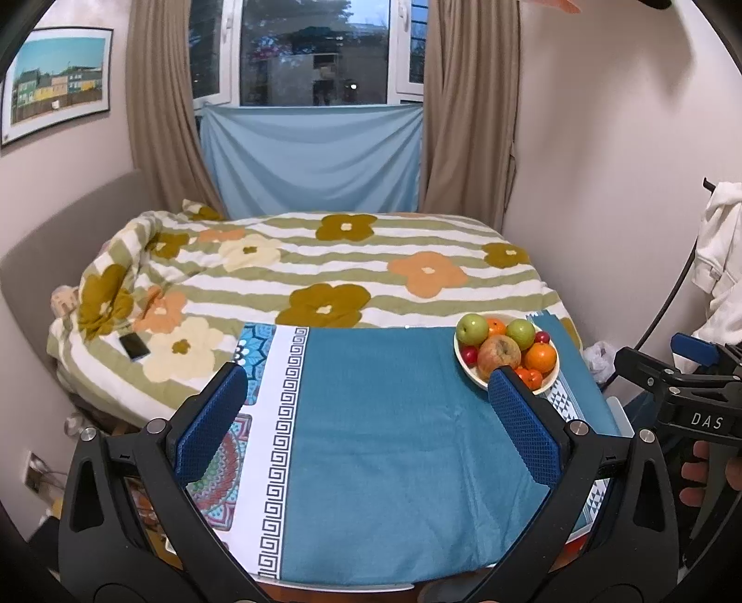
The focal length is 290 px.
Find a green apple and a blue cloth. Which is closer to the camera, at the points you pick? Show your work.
Green apple: pixel (472, 329), depth ≈ 43.2 cm
Blue cloth: pixel (271, 160), depth ≈ 148.2 cm
Compare the depths: 43.2 < 148.2
Closer to the camera: green apple
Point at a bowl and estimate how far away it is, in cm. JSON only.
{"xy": [547, 384], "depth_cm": 37.1}
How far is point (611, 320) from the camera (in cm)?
76.7
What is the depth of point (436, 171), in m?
1.46
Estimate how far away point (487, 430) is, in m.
0.35
